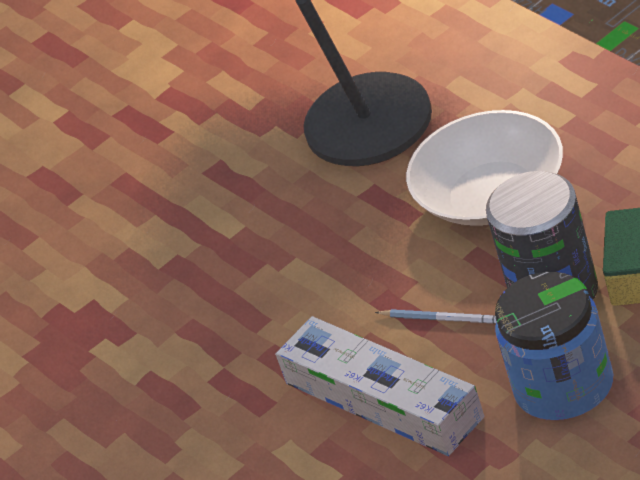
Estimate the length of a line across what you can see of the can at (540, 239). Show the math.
Real span: about 7.2 cm
Edges: (497, 251), (584, 229)
Span in the image = sqrt((584 - 497)^2 + (251 - 229)^2) = 90 px
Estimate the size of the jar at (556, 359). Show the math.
Real span: about 11.7 cm
Edges: (532, 274), (573, 416)
Span in the image = sqrt((573 - 532)^2 + (416 - 274)^2) = 148 px
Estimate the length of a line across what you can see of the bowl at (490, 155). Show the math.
Real span: about 13.0 cm
Edges: (423, 206), (539, 119)
Span in the image = sqrt((539 - 423)^2 + (206 - 119)^2) = 145 px
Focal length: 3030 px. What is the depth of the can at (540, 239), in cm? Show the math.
Depth = focal length * real span / span in the image = 3030 * 7.2 / 90 = 242.4 cm
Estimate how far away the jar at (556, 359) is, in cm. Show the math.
Depth = focal length * real span / span in the image = 3030 * 11.7 / 148 = 239.5 cm
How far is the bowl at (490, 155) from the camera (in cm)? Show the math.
Depth = focal length * real span / span in the image = 3030 * 13.0 / 145 = 271.7 cm
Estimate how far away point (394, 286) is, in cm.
257.4
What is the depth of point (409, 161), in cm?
268.7
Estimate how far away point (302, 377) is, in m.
2.492
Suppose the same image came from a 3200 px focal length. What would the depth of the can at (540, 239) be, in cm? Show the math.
Depth = focal length * real span / span in the image = 3200 * 7.2 / 90 = 256.0 cm
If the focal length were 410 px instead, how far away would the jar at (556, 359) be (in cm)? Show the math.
Depth = focal length * real span / span in the image = 410 * 11.7 / 148 = 32.4 cm
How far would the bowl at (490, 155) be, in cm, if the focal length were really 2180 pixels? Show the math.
Depth = focal length * real span / span in the image = 2180 * 13.0 / 145 = 195.4 cm
